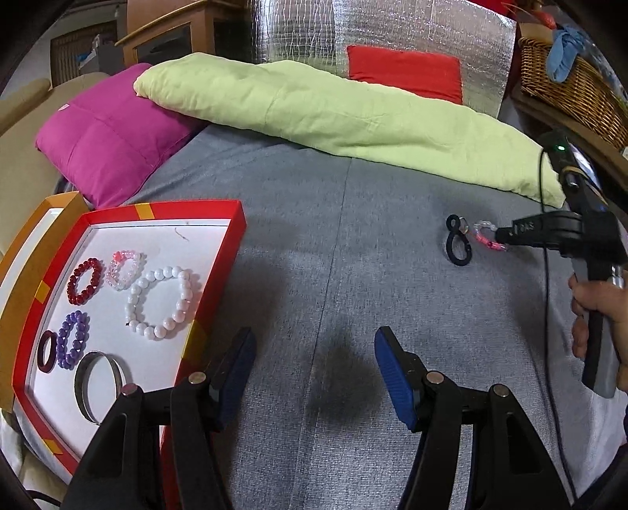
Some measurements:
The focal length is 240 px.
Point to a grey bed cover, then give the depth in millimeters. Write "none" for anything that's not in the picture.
x=353, y=243, 214 millimetres
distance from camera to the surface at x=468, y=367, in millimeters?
approx. 137 millimetres
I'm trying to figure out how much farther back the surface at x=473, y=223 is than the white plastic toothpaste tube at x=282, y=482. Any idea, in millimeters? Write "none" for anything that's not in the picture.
none
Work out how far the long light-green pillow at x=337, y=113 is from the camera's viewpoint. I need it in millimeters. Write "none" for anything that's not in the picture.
approx. 283 millimetres
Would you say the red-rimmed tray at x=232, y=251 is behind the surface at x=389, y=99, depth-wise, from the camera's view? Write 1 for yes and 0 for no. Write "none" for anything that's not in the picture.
0
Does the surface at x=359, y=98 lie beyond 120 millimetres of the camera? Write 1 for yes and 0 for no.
1
